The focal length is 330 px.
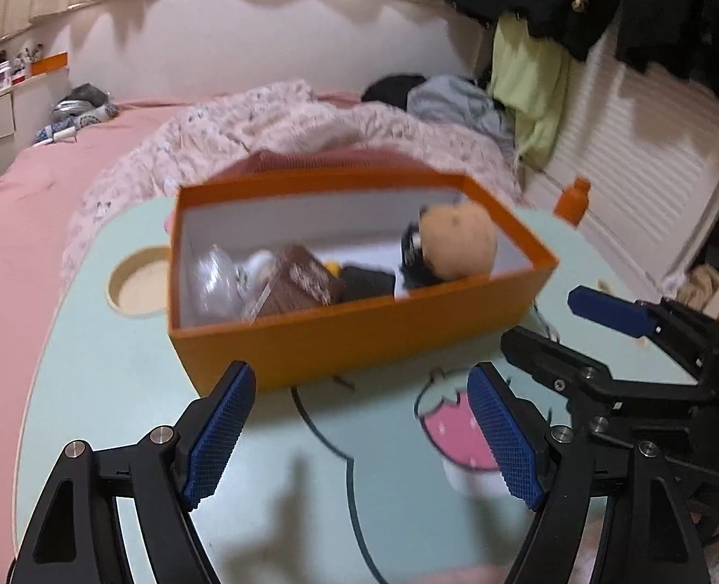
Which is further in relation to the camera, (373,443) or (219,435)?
(373,443)

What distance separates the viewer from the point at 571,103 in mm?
728

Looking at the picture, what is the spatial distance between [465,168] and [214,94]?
3.474 ft

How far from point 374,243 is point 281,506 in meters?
0.219

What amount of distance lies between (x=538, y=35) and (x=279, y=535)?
3.676ft

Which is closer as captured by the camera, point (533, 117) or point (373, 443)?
point (373, 443)

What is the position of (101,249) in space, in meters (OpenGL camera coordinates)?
(-0.233, 0.036, -0.232)

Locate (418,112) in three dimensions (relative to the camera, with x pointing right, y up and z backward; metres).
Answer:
(0.217, 0.656, -1.082)

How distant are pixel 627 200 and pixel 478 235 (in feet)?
2.441

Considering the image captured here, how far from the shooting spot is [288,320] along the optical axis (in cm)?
13.7

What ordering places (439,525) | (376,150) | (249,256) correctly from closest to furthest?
(439,525)
(249,256)
(376,150)

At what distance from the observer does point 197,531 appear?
117mm

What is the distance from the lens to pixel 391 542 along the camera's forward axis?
0.431ft

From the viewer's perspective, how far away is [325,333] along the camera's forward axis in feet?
0.501

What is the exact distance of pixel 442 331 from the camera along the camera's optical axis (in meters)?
0.199

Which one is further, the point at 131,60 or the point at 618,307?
the point at 131,60

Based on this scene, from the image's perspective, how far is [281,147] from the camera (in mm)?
491

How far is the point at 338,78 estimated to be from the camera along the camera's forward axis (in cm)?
116.1

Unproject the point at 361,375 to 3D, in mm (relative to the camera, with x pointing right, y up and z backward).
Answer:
(1, -51, -201)

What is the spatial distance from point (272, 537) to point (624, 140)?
0.988 meters

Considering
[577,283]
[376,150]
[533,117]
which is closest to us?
[577,283]

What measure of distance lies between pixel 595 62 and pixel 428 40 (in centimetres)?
74.0

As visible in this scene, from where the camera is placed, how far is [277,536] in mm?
126
